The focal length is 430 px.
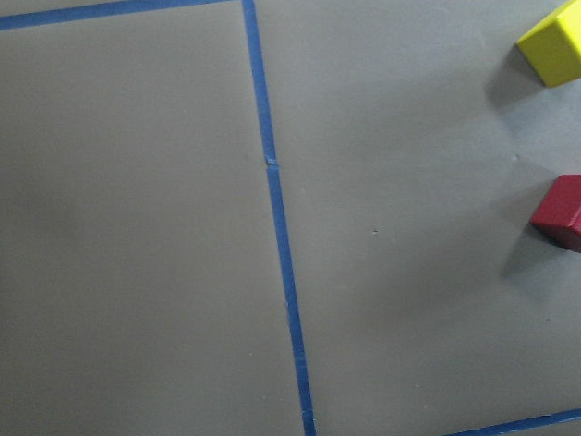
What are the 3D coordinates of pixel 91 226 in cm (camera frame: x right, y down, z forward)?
(-16.0, 0.7, 34.6)

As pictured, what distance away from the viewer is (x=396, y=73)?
35.4 cm

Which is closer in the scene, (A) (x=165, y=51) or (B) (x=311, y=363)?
(A) (x=165, y=51)

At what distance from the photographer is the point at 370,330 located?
0.368 metres

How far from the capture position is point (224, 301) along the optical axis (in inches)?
14.07

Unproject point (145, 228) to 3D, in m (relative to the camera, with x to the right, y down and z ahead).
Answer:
(-0.118, 0.009, 0.349)

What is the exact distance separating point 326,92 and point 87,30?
193mm

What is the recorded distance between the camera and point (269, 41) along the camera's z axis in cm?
34.5

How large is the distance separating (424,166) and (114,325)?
0.948 ft

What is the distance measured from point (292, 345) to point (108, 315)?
153mm

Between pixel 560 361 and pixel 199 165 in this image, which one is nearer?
pixel 199 165

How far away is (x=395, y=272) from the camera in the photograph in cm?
36.6

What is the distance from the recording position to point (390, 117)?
14.02 inches

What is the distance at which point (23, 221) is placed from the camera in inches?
13.45

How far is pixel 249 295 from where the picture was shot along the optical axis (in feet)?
1.176

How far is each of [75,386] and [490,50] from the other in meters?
0.443

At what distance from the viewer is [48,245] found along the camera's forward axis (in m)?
0.344

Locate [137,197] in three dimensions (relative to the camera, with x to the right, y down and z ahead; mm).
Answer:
(-123, -17, 347)

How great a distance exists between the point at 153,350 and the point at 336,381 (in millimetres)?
157

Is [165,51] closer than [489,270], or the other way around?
[165,51]

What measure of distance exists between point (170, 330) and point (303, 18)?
0.276 meters
